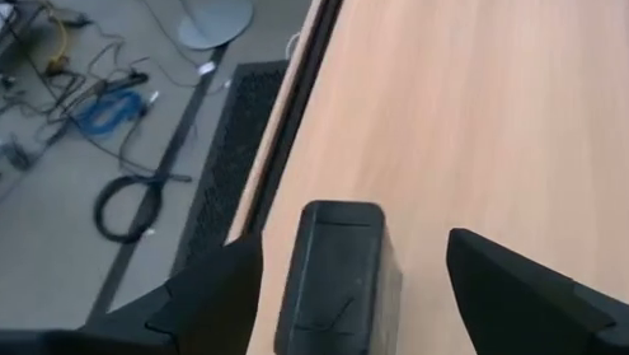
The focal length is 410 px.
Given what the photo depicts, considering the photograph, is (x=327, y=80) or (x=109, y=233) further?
(x=109, y=233)

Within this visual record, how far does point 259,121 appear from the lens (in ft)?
2.849

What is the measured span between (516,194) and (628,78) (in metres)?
0.101

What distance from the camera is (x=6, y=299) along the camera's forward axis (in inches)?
59.55

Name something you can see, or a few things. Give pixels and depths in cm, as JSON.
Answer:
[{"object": "dark boxy tin", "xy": [334, 283], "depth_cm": 13.4}]

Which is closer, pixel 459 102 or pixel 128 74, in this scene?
pixel 459 102

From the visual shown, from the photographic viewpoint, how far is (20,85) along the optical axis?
2187 mm

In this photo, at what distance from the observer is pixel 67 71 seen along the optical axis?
2121mm

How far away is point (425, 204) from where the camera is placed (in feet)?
0.745

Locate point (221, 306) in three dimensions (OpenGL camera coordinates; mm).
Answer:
(-16, -22, -72)

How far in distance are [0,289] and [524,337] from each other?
193.9 centimetres

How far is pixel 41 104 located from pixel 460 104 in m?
2.328

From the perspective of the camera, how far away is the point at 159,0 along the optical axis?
2.263m

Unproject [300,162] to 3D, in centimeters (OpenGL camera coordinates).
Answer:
(-0.9, 1.0, -26.4)

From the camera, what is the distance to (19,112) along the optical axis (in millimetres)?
2072

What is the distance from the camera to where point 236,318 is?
0.080m

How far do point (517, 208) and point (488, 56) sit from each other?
0.359ft

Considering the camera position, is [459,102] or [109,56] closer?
[459,102]
